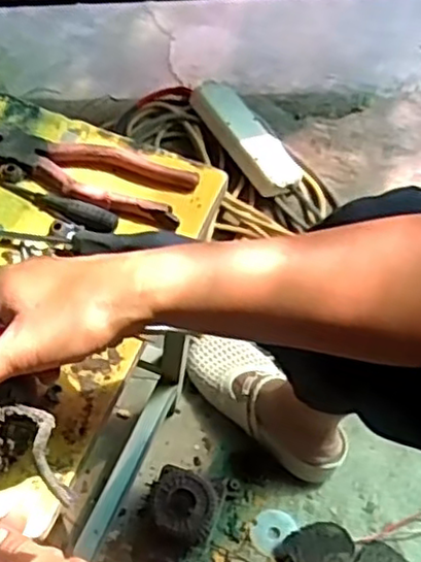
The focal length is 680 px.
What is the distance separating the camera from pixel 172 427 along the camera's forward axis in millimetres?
918

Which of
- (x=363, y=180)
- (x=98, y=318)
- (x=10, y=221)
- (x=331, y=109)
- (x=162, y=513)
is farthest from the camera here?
(x=331, y=109)

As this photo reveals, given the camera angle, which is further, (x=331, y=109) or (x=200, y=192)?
(x=331, y=109)

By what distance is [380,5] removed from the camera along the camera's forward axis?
140.6cm

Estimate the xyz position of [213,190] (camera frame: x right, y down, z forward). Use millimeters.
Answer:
(0, -69, 566)

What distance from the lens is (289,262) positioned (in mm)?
376

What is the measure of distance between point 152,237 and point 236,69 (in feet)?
2.947

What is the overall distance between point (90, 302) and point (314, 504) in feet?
2.028

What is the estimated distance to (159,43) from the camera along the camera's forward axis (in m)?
1.382

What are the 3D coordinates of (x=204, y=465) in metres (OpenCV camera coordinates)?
(-0.008, 0.245, 0.887)

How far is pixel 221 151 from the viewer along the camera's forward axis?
115.6cm

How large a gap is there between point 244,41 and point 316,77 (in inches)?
5.83

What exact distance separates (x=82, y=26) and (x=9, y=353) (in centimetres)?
117.5

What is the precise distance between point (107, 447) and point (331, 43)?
2.937 feet

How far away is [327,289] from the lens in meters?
0.375

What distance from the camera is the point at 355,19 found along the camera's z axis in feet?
4.633

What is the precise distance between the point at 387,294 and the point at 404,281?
0.038 feet

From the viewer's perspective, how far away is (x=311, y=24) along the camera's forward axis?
139.2cm

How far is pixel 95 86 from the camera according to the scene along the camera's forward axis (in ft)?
4.315

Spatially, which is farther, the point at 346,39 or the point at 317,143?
the point at 346,39

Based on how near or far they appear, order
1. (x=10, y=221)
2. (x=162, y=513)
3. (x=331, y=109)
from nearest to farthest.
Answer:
1. (x=10, y=221)
2. (x=162, y=513)
3. (x=331, y=109)

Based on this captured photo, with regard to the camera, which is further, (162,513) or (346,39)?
(346,39)

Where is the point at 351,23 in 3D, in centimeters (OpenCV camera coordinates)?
(25.1, -46.4, 141.0)
